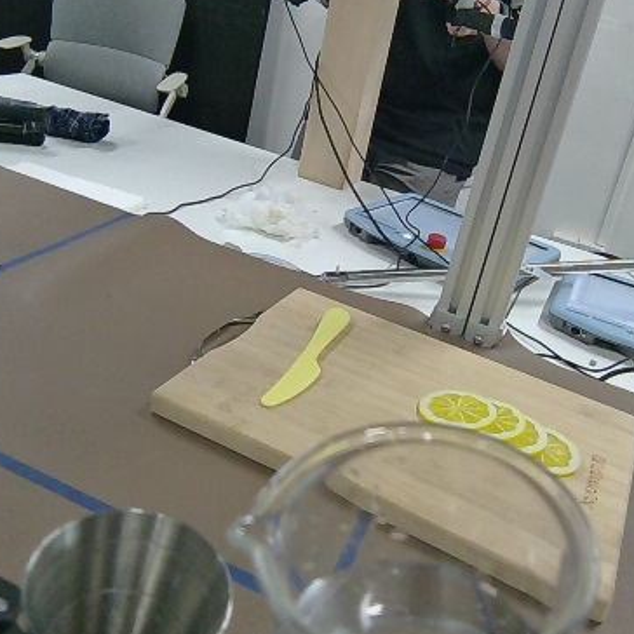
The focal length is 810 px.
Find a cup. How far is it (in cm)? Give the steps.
Pixel: (124, 587)
Opposite edges: (23, 592), (230, 592)
Size in pixels = 230 − 23 = 207 px
Real size ≈ 5.0 cm
Depth = focal length × real size ÷ size in pixels = 810 × 5.0 ÷ 207 = 19.6 cm
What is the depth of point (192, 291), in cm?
76.7
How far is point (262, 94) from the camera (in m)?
2.820
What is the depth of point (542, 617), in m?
0.141
